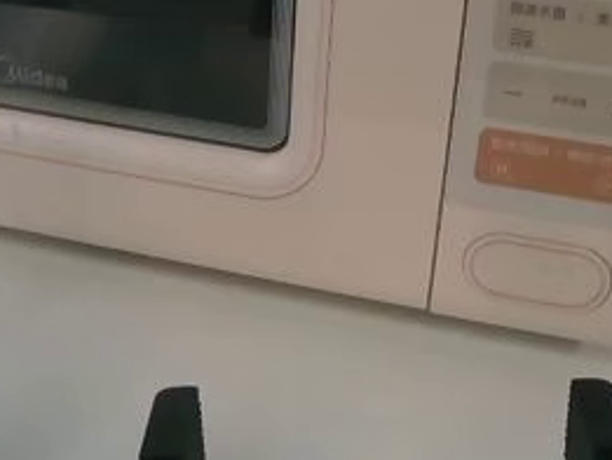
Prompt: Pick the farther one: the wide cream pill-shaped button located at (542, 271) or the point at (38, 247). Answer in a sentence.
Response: Of the wide cream pill-shaped button located at (542, 271) and the point at (38, 247), the more remote from the camera is the point at (38, 247).

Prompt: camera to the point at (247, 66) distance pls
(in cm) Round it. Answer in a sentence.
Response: The distance from the camera to the point at (247, 66) is 36cm.

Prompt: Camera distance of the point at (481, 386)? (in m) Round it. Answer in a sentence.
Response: In this image, the depth of the point at (481, 386) is roughly 0.37m.

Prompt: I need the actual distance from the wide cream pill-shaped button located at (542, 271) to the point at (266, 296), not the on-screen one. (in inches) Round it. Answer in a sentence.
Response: The wide cream pill-shaped button located at (542, 271) and the point at (266, 296) sit about 5in from each other.

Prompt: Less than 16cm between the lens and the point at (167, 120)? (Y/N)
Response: N.

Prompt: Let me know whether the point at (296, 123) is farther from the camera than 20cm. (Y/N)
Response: Y.

